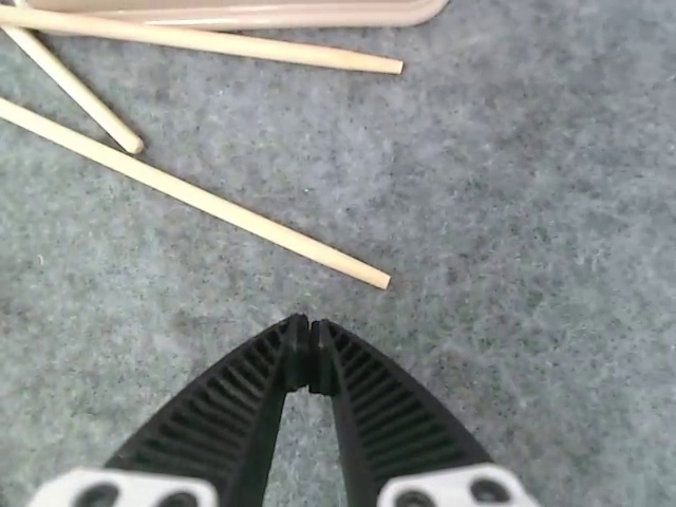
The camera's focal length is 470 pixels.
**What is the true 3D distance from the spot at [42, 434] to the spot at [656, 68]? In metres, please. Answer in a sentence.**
A string stretched from the spot at [42, 434] to the spot at [656, 68] would measure 0.22m.

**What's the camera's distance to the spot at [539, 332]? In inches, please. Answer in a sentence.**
In this image, the depth of the spot at [539, 332] is roughly 5in.

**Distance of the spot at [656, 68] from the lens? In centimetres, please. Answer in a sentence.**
Relative to the camera, the spot at [656, 68] sits at a depth of 15cm.

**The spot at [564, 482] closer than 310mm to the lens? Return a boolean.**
true

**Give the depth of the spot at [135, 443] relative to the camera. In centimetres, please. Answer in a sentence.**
Measured from the camera, the spot at [135, 443] is 8cm away.

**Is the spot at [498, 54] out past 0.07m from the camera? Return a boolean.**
true

